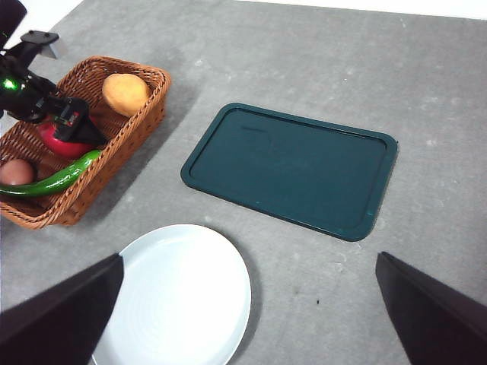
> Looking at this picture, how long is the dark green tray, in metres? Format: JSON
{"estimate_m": 0.263}
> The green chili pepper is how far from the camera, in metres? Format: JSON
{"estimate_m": 0.476}
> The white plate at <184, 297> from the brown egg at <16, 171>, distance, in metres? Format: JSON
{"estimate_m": 0.313}
